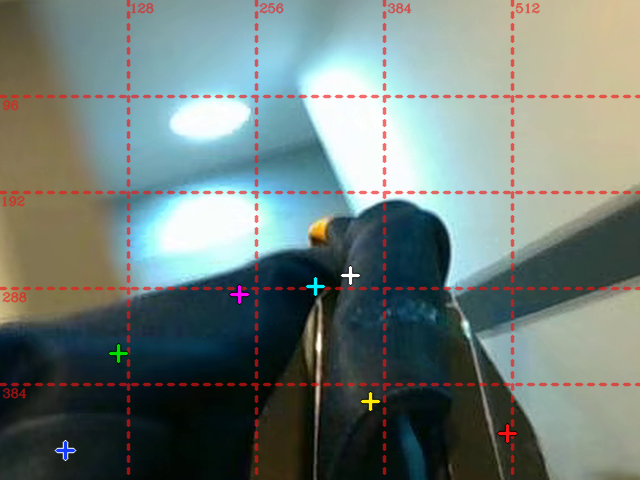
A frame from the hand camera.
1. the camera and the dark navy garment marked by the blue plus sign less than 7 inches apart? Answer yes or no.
yes
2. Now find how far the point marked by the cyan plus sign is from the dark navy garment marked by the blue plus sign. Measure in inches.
1.6
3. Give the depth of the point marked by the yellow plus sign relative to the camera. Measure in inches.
2.7
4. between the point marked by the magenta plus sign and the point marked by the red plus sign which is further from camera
point marked by the magenta plus sign
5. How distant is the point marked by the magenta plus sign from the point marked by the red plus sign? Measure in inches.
1.7
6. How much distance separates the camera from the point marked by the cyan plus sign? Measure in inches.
3.9
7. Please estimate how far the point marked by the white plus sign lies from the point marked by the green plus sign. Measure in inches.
1.2
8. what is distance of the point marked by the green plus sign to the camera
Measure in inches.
3.3
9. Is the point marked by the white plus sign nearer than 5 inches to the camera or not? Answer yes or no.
yes
